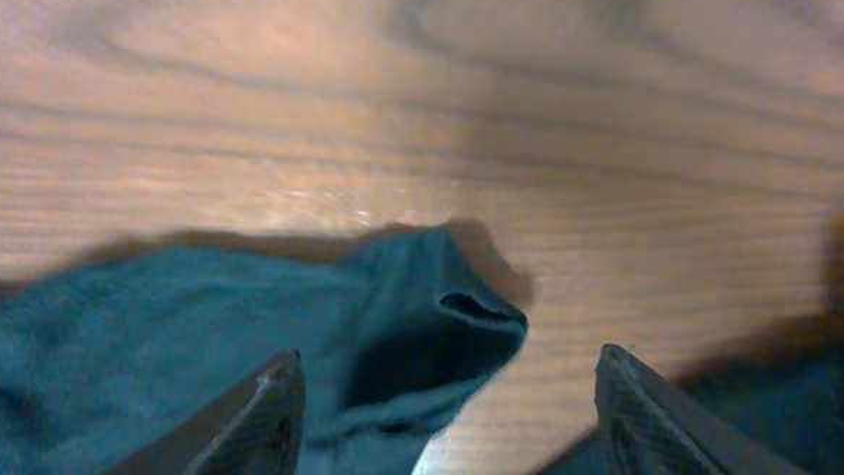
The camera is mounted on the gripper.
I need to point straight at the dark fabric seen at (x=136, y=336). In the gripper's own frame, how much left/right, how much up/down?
Left by 128 millimeters; down by 54 millimeters
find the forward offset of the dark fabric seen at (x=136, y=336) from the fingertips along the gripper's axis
80 millimeters
